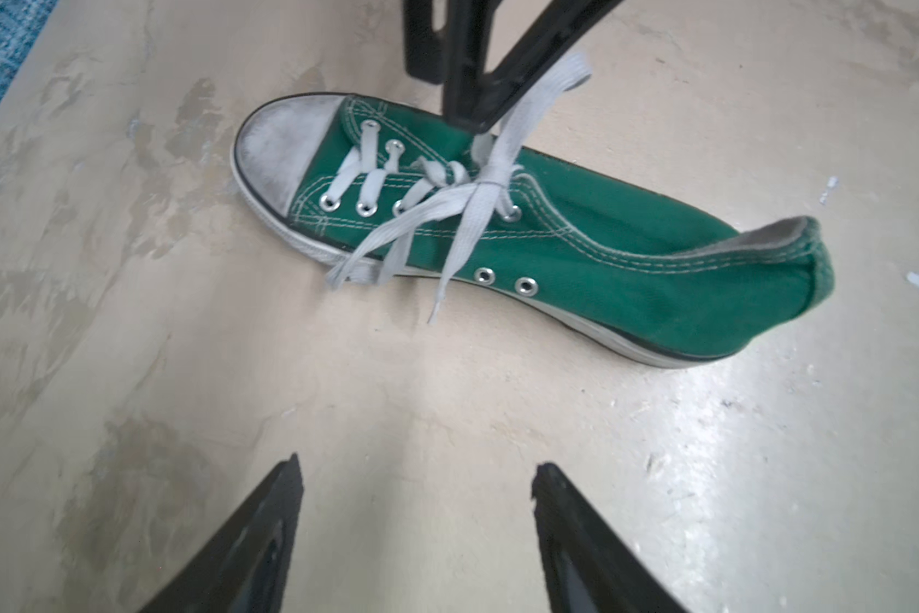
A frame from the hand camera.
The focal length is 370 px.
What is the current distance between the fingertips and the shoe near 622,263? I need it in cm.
Close to 10.8 centimeters.
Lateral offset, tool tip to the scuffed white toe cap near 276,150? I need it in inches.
Something like 2.7 inches to the left.
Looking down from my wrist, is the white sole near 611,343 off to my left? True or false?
false
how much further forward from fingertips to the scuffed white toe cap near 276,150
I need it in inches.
Estimated 5.2 inches.
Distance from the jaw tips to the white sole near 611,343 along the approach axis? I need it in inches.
2.7 inches or so.
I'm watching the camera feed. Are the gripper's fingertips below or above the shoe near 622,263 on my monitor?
In the image, the gripper's fingertips are below the shoe near 622,263.
